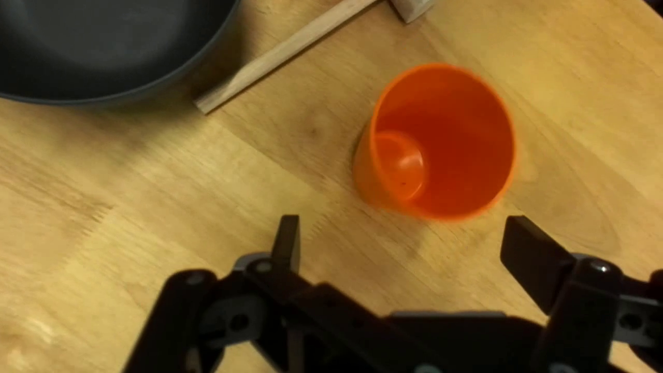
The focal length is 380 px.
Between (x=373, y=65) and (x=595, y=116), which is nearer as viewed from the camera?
(x=373, y=65)

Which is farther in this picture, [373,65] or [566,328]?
[373,65]

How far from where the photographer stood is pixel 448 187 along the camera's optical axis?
23.3 centimetres

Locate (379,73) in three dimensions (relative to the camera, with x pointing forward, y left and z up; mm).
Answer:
(272, -33, 82)

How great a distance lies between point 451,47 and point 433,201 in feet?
0.416

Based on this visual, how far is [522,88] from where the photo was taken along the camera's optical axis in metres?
0.296

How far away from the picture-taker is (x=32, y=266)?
0.220m

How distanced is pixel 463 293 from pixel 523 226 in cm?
14.6

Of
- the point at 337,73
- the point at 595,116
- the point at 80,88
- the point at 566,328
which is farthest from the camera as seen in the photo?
the point at 595,116

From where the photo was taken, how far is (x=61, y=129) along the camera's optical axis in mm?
227

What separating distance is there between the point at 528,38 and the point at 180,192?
0.934 ft

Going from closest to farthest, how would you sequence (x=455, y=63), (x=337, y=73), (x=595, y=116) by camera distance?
(x=337, y=73)
(x=455, y=63)
(x=595, y=116)

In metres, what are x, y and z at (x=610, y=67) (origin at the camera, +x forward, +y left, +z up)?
(0.315, -0.230, 0.100)

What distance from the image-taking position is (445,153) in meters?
0.242

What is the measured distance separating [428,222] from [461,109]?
9.3cm

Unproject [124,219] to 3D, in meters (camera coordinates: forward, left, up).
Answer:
(0.232, 0.127, -0.019)

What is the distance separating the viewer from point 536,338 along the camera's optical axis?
8.7 centimetres

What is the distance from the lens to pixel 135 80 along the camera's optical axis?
0.227 metres

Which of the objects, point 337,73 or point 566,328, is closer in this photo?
point 566,328

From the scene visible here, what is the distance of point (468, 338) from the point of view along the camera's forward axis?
0.088 meters

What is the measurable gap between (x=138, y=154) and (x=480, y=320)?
0.218 m

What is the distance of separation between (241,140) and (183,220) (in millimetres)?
63

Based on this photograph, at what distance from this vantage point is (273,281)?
107mm
